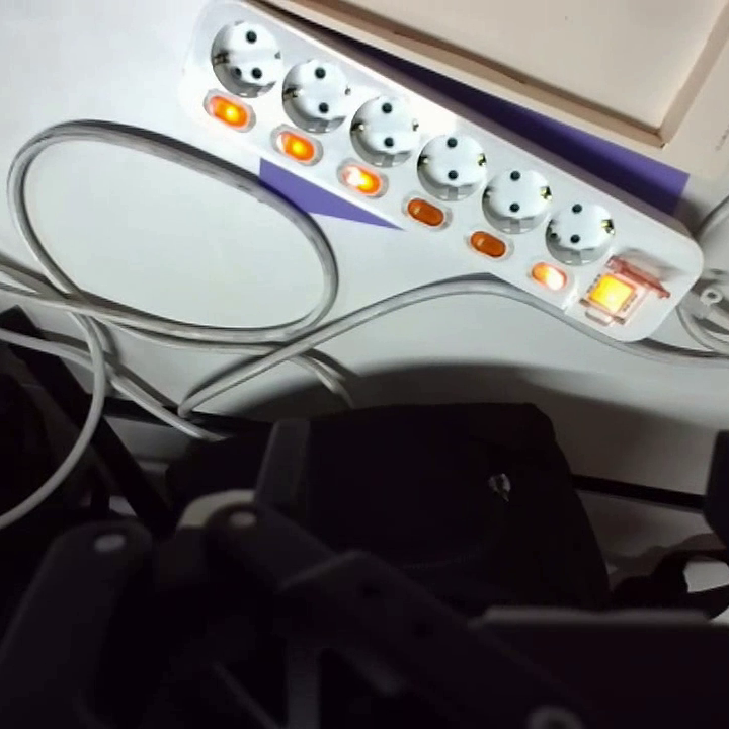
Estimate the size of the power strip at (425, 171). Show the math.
Physical span ≈ 31.3 cm
Endpoints: (190, 47), (677, 304)
Span in pixels = √((677 − 190)² + (304 − 47)²) = 551 px
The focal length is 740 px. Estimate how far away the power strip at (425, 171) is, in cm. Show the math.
Depth = focal length × physical span ÷ span in pixels = 740 × 31.3 ÷ 551 = 42.0 cm
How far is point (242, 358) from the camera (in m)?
0.548
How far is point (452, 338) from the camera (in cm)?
52.1
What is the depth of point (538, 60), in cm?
41.7
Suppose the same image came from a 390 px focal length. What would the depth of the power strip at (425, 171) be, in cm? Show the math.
Depth = focal length × physical span ÷ span in pixels = 390 × 31.3 ÷ 551 = 22.2 cm
